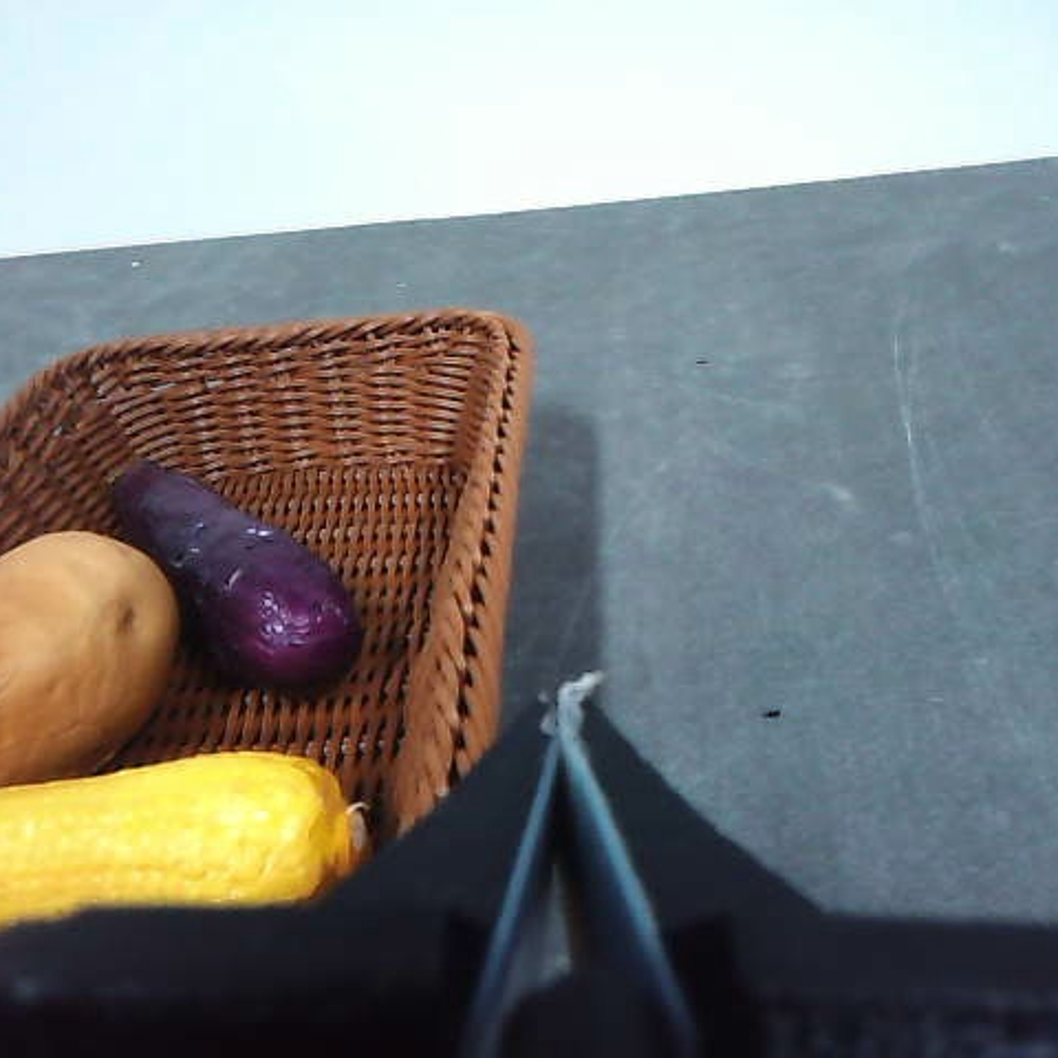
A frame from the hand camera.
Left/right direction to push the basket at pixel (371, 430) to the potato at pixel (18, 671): left.
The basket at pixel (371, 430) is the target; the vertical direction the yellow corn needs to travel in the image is up.
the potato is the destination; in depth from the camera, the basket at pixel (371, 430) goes closer
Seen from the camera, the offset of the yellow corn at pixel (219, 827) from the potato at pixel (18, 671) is 5.9 centimeters to the right, 2.7 centimeters down and 3.3 centimeters back.
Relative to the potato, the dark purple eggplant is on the right in the image.
